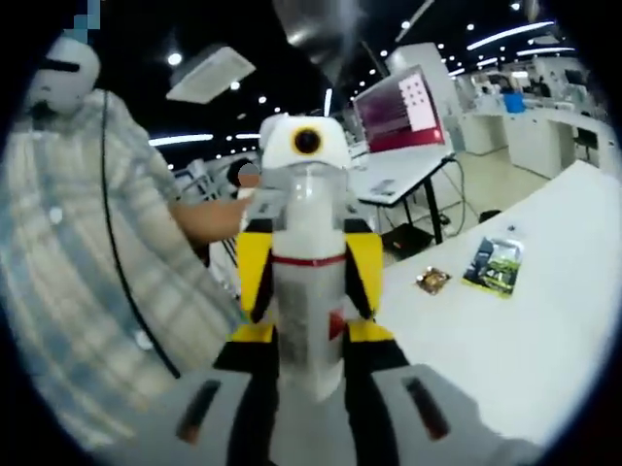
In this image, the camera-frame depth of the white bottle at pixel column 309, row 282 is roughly 8.4cm.
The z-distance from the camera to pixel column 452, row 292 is 29.3cm.
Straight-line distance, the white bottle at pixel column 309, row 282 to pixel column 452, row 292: 34.3cm.
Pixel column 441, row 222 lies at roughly 159.0cm from the camera.
